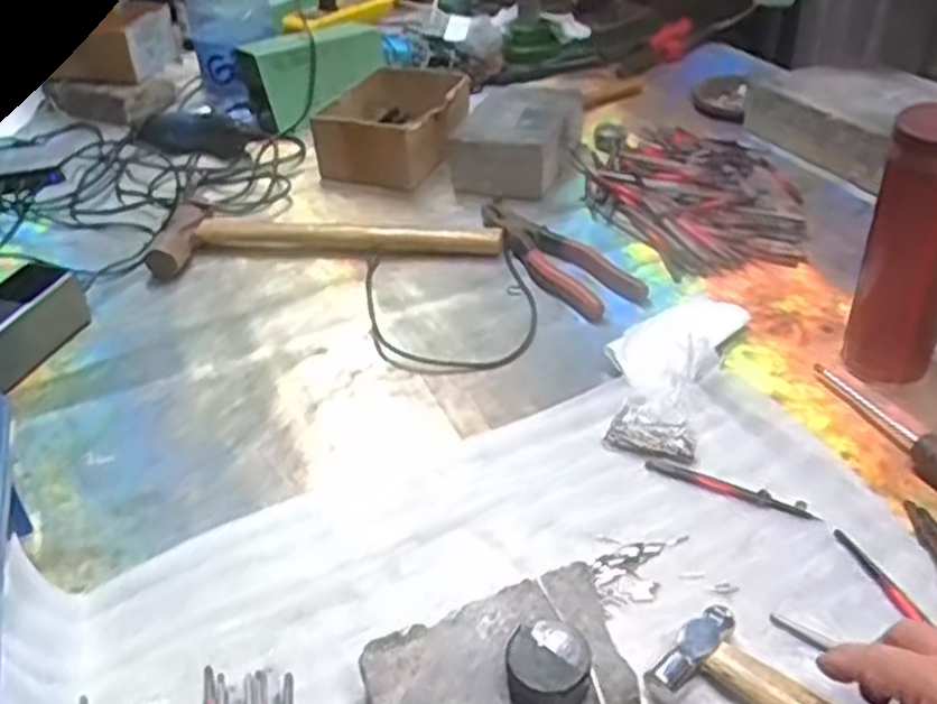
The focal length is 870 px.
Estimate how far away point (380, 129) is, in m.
0.929
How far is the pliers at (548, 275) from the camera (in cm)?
78.6
